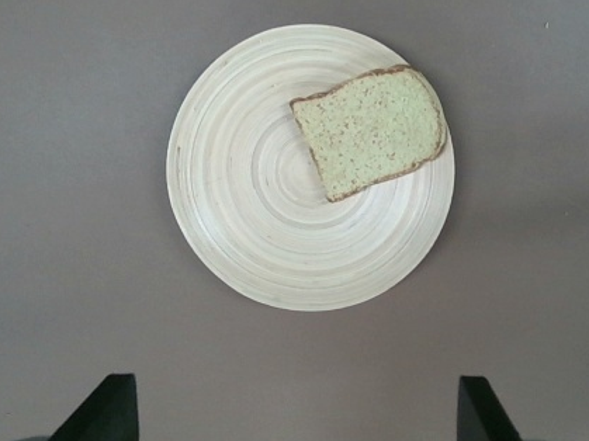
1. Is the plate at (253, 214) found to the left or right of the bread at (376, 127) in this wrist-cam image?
Left.
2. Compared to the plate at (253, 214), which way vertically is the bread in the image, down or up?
Up.
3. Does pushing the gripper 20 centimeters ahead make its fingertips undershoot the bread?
Yes.
